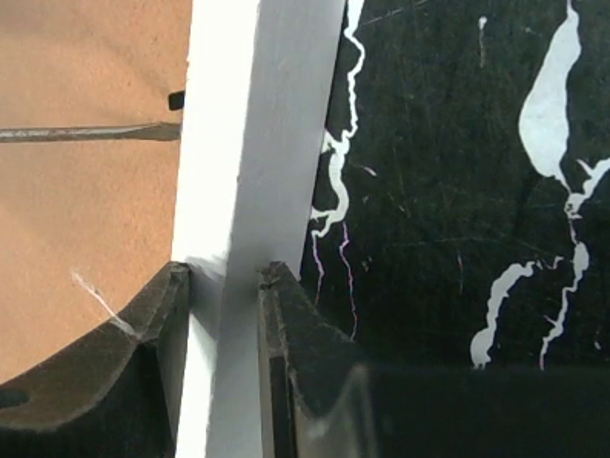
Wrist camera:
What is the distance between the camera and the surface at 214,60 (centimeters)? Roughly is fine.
13

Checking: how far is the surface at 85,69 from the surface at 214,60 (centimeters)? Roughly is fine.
7

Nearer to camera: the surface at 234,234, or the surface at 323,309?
surface at 234,234

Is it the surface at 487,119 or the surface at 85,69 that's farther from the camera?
surface at 85,69

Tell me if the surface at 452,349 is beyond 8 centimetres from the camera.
Yes

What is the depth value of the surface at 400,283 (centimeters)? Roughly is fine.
14

